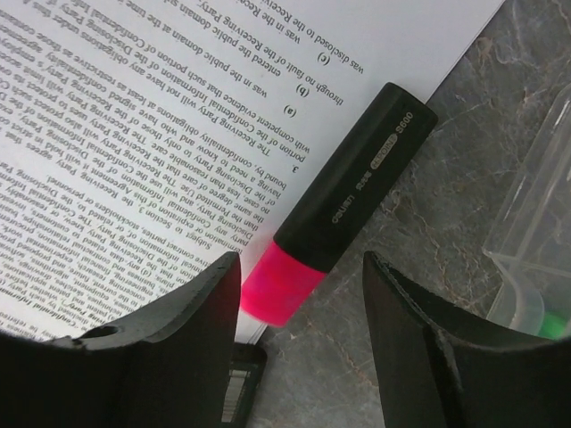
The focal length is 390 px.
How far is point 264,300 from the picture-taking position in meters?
0.157

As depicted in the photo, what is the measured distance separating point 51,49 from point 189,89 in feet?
0.157

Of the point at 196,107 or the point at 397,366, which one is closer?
the point at 397,366

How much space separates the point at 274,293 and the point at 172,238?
0.159 feet

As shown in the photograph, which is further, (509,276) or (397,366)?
(509,276)

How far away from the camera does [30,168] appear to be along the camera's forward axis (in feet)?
0.503

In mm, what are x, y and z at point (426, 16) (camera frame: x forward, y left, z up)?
(132, -49, 69)

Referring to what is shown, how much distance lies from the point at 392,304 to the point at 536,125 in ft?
0.351

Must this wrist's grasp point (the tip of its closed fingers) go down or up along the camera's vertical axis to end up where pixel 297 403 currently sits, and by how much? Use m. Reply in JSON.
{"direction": "down", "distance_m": 0.082}

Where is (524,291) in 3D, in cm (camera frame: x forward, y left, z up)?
(17.2, -11.1, -3.6)

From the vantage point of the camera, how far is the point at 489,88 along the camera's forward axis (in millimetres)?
145

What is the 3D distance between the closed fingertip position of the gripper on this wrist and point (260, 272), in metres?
0.018

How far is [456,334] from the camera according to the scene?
7.0cm

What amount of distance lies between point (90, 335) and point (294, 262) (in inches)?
3.35

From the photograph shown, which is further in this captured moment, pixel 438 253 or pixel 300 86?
pixel 438 253

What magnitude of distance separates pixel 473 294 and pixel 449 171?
0.203 ft

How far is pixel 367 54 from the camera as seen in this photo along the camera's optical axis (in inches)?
5.37

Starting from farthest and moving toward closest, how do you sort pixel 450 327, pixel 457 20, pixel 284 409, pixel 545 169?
pixel 284 409 → pixel 545 169 → pixel 457 20 → pixel 450 327

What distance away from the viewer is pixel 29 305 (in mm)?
177

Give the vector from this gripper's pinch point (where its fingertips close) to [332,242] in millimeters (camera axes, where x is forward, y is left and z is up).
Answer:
(-1, -12, 6)

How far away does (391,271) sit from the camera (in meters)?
0.116

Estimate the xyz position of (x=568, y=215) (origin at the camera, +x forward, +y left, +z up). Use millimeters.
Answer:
(160, -123, -1)

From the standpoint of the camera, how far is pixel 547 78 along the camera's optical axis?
0.142 meters

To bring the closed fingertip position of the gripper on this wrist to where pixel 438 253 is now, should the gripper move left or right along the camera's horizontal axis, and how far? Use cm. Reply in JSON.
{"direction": "right", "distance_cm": 6.2}

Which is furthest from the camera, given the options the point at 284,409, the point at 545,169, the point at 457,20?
the point at 284,409

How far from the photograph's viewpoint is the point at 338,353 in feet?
0.623

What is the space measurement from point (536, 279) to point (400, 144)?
99mm
